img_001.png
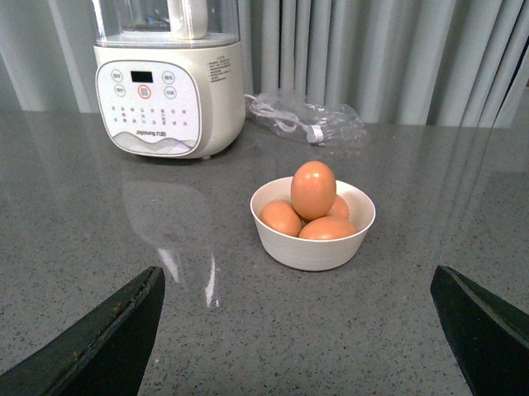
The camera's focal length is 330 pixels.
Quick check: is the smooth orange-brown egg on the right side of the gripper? yes
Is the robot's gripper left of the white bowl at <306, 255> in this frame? yes
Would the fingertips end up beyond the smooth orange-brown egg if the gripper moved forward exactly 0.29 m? yes
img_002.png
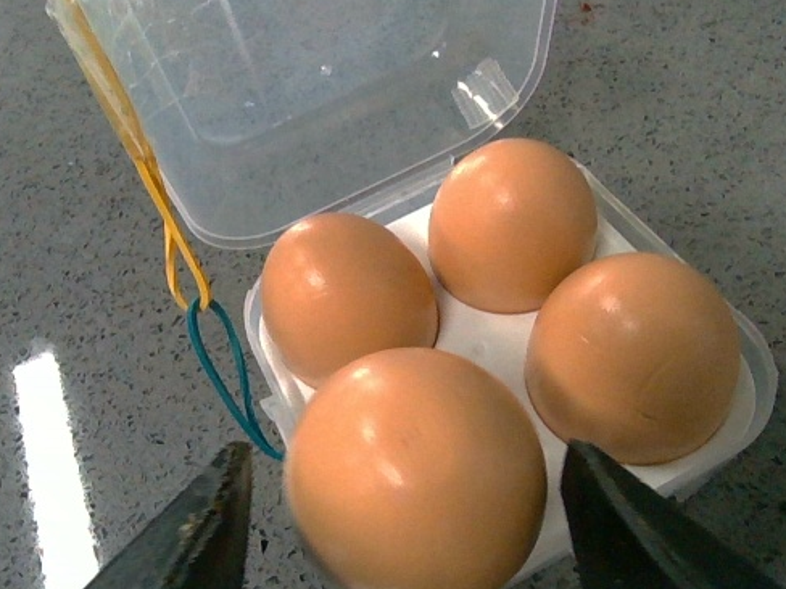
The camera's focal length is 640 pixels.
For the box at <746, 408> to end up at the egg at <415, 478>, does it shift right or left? left
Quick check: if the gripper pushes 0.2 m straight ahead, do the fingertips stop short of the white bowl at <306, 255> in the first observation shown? no
